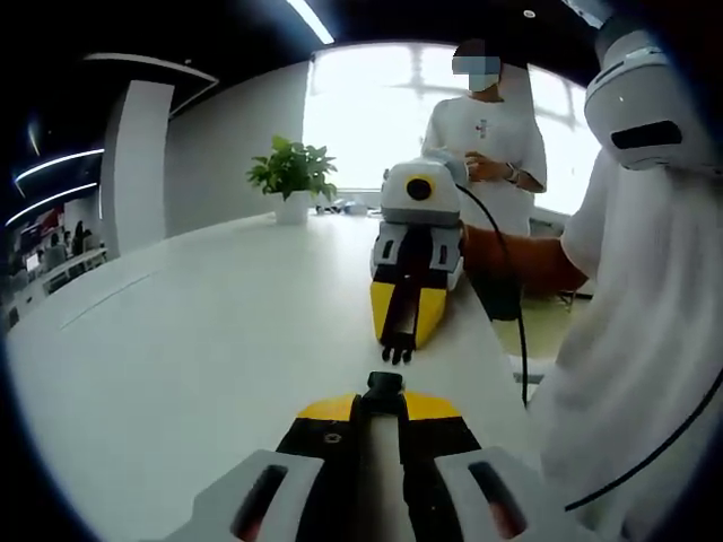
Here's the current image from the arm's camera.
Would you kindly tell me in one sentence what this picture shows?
It shows a wide-angle view from a gripper over a white table in an office, with a similar yellow and black gripper device ahead, a potted plant, and people in white clothing nearby.
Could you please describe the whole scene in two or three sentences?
A gripper with black and yellow fingers reaches in from the bottom of the view over a white table, facing another grey, black and yellow gripper device held by someone in white clothing on the right. A person in a white T-shirt, whose face is partly blurred out, stands behind the table in front of bright windows, near a green plant in a white pot. To the left, more of the office can be seen under long strip lights on a dark ceiling.
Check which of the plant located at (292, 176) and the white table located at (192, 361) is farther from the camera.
the plant
